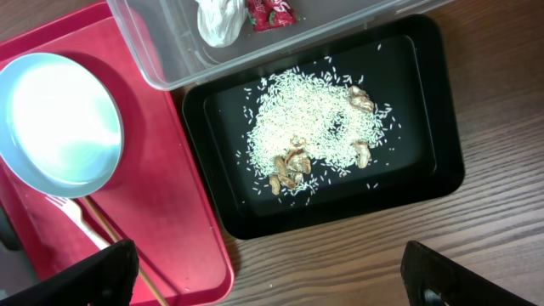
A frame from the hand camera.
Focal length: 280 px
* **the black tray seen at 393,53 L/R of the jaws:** right
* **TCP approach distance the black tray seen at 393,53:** 24.5 cm
